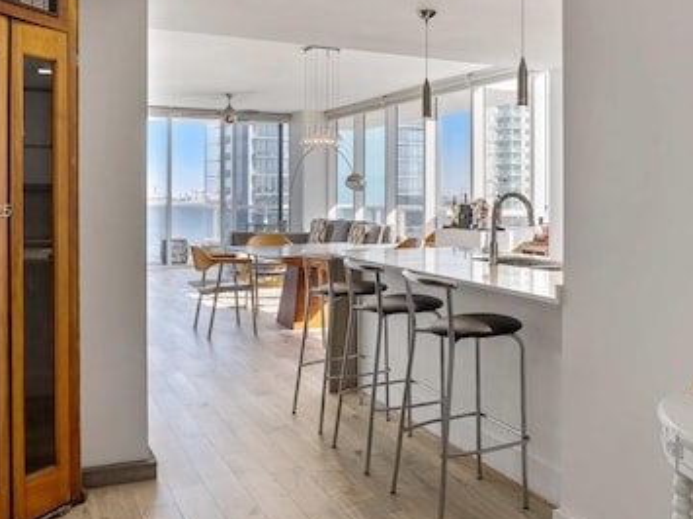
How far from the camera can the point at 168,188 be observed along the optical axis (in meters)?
12.2

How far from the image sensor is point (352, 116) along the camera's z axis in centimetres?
1145

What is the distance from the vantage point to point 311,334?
7117 mm

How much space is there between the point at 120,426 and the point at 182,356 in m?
2.57

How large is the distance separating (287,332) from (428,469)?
12.0ft

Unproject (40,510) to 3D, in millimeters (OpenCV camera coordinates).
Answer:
(-1246, 1018, 3150)

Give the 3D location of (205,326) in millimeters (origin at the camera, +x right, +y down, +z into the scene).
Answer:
(-1396, 662, 7499)

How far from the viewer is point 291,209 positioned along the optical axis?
42.7ft

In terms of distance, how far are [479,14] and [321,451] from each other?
102 inches

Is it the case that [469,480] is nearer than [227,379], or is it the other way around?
[469,480]

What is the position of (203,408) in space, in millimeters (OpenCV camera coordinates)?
(-885, 927, 4727)

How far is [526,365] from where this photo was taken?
3418 millimetres

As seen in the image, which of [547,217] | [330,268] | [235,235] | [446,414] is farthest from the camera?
[235,235]

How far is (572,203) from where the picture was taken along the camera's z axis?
105 inches

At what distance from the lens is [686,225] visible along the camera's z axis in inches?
86.4

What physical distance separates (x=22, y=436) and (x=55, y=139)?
1.21 meters

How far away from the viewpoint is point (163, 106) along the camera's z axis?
1175cm

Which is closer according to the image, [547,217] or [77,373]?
[77,373]

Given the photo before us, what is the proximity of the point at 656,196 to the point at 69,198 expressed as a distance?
2348mm

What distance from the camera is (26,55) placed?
297cm

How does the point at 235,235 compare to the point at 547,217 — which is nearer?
the point at 547,217

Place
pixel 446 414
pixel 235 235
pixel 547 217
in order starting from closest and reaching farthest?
1. pixel 446 414
2. pixel 547 217
3. pixel 235 235

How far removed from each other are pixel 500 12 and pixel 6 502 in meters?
3.41
